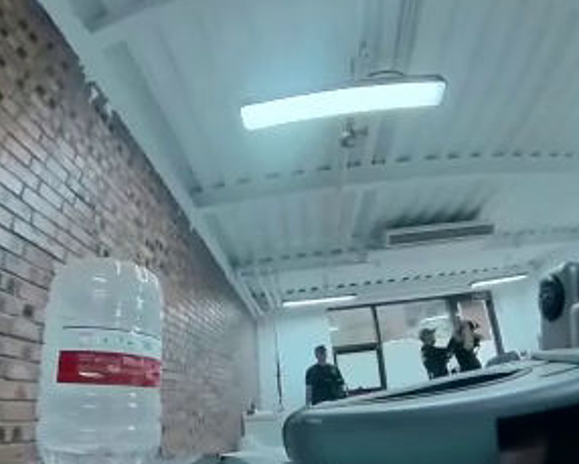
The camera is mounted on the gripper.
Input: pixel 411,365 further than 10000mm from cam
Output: no
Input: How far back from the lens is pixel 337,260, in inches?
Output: 151.9
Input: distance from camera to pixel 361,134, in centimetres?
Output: 199.4
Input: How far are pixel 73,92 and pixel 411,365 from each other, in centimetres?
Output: 545.2
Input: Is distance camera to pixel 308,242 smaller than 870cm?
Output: yes
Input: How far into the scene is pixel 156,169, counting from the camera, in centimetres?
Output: 182.8
